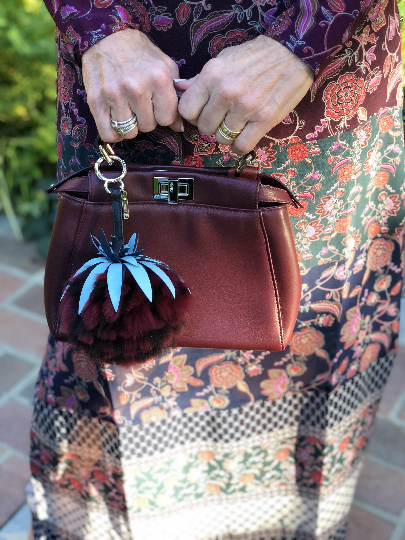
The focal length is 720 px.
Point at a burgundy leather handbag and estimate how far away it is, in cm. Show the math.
Position in the image: (194, 244)
Edges: (49, 190), (299, 281)
Size in the image = √((299 − 49)² + (281 − 190)²) = 266 px
True size ≈ 24.6 cm
Depth = focal length × true size ÷ size in the image = 720 × 24.6 ÷ 266 = 66.6 cm
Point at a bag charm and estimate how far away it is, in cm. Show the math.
Position in the image: (122, 293)
Edges: (108, 144), (127, 363)
Size in the image = √((127 − 108)² + (363 − 144)²) = 220 px
True size ≈ 18.9 cm
Depth = focal length × true size ÷ size in the image = 720 × 18.9 ÷ 220 = 61.9 cm
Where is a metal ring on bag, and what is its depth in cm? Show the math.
Position in the image: (111, 179)
Edges: (101, 157), (122, 190)
Size in the image = √((122 − 101)² + (190 − 157)²) = 39 px
True size ≈ 3.5 cm
Depth = focal length × true size ÷ size in the image = 720 × 3.5 ÷ 39 = 64.6 cm
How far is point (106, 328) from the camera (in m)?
0.607
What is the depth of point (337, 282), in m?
0.764
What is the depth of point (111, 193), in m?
0.640
